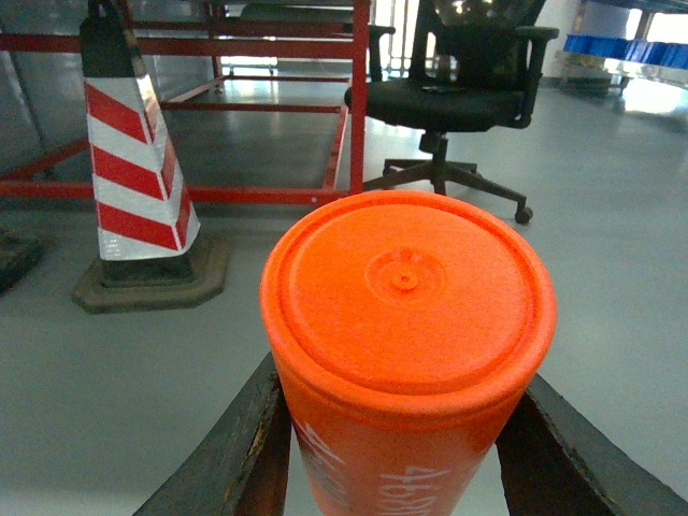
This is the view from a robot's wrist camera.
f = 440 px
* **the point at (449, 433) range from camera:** 6.2 cm.
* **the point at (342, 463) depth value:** 7.2 cm.
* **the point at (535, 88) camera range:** 129.6 cm.
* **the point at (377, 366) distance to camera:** 6.0 cm.
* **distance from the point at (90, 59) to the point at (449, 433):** 111.1 cm.
